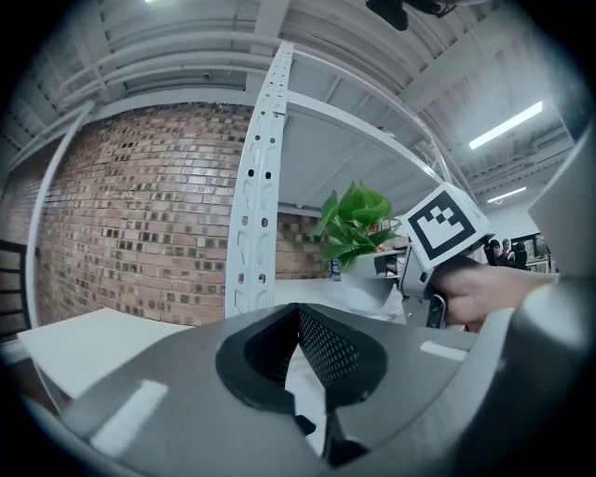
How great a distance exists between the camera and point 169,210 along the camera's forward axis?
0.609 m

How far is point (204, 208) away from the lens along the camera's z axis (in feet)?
2.234

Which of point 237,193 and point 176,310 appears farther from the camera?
point 176,310

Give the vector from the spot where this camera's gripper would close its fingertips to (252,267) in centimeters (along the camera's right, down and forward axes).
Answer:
(-5.4, -2.2, 2.7)

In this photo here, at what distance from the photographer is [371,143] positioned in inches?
10.92

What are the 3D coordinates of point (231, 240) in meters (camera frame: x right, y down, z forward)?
(-0.068, 0.004, 0.135)

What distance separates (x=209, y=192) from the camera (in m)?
0.701

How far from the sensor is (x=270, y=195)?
156mm

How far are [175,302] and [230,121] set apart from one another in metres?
1.233

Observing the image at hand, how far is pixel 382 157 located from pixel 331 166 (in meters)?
0.166

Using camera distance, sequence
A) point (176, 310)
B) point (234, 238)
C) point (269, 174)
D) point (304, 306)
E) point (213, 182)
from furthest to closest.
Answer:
point (213, 182) > point (176, 310) > point (269, 174) > point (234, 238) > point (304, 306)

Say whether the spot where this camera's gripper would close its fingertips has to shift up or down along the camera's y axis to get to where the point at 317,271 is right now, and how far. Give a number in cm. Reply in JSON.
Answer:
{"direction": "down", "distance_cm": 15.8}

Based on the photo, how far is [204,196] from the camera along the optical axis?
68.9 cm

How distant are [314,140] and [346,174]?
0.204 m

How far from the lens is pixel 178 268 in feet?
1.923

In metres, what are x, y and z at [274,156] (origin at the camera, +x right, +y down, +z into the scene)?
(-0.031, -0.104, 0.166)

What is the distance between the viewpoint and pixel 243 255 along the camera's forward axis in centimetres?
13.6

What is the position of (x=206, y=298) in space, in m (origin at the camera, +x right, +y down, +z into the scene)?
(-0.472, 0.316, 0.611)

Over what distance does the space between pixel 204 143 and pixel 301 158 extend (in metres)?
0.801

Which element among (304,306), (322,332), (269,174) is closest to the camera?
(322,332)

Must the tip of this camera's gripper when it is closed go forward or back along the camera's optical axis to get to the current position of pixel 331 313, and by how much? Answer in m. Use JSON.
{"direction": "back", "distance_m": 0.019}

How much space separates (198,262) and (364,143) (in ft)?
2.775

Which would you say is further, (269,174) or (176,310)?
(176,310)

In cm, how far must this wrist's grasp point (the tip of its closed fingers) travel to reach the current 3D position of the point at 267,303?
4.8

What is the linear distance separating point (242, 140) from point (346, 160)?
81.1cm

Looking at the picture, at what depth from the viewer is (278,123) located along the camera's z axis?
0.589 feet

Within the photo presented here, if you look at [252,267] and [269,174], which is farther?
[269,174]
